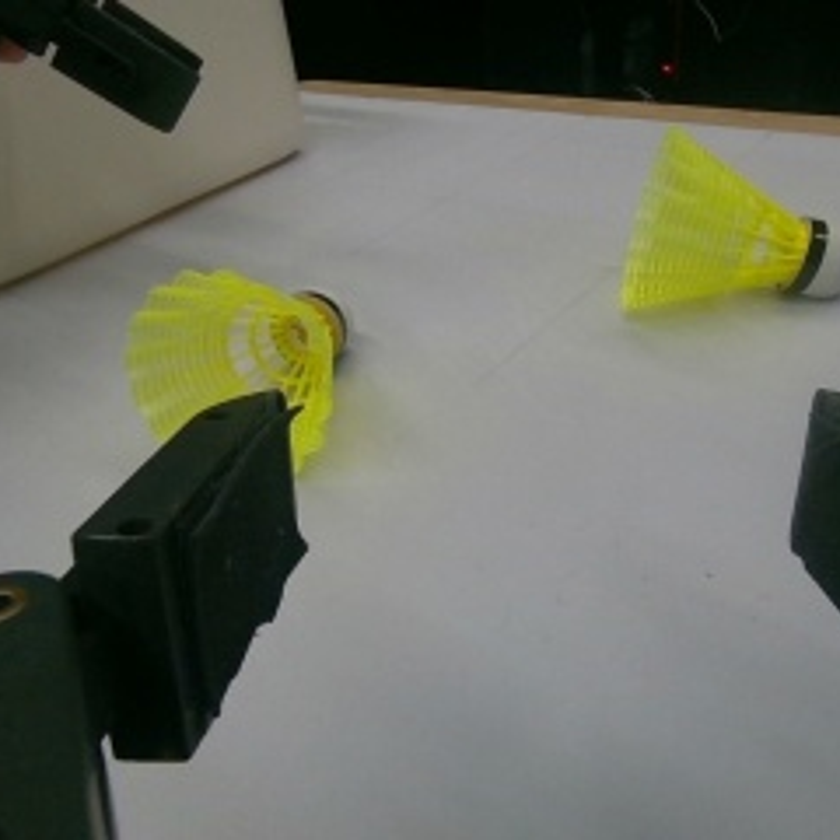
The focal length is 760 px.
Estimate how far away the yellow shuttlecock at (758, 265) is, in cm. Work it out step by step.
True size ≈ 7.6 cm
Endpoints: (637, 213), (833, 297)
Size in the image = √((833 − 637)² + (297 − 213)²) = 213 px
Distance from the camera = focal length × true size ÷ size in the image = 760 × 7.6 ÷ 213 = 27.1 cm
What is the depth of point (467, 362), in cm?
26.8
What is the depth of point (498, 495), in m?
0.211
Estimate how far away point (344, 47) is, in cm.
173.0
